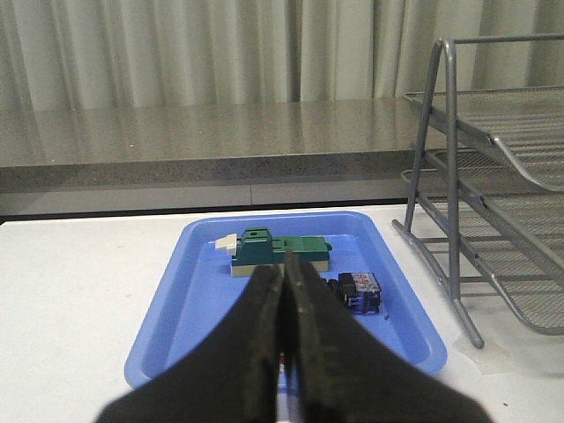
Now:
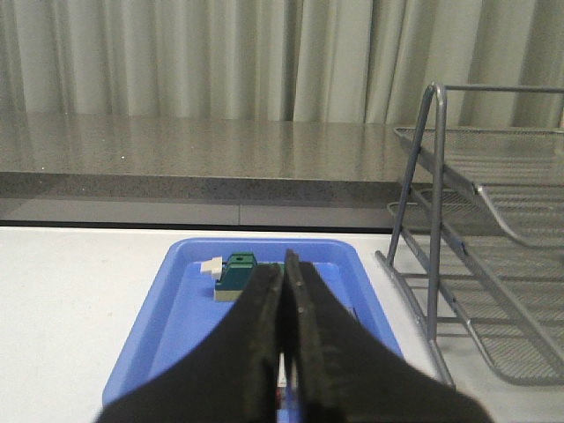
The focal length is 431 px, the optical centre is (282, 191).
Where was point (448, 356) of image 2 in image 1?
[475, 314]
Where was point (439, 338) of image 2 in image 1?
[463, 298]
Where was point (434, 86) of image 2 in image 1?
[442, 42]
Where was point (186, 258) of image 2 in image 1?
[200, 238]
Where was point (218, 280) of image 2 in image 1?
[233, 256]
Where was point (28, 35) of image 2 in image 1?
[30, 35]
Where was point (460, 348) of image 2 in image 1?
[487, 306]
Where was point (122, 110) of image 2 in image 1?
[129, 104]
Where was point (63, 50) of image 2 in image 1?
[65, 47]
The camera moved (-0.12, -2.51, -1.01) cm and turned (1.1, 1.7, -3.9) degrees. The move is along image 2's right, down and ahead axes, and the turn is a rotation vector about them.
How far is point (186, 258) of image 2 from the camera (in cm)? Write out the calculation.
In image 1: (200, 238)
Lens distortion: small
With the camera's turn undone = (200, 238) rotated by (-1.1, -1.7, 3.9) degrees = (183, 241)
Parallax in y = 241 - 258 = -17 px
Pixels from centre = 241 - 191 = 50 px
Depth = (focal length × move down - pixels from centre × move ahead) / parallax = (431 × (-2.51) - 50 × (-1.01)) / (-17) = (-1081.81 - (-50.5)) / (-17) = -1031.31 / (-17) = 60.7 cm
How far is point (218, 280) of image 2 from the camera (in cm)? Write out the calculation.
In image 1: (233, 256)
Lens distortion: small
With the camera's turn undone = (233, 256) rotated by (-1.1, -1.7, 3.9) degrees = (215, 261)
Parallax in y = 261 - 280 = -19 px
Pixels from centre = 261 - 191 = 70 px
Depth = (focal length × move down - pixels from centre × move ahead) / parallax = (431 × (-2.51) - 70 × (-1.01)) / (-19) = (-1081.81 - (-70.7)) / (-19) = -1011.11 / (-19) = 53.2 cm
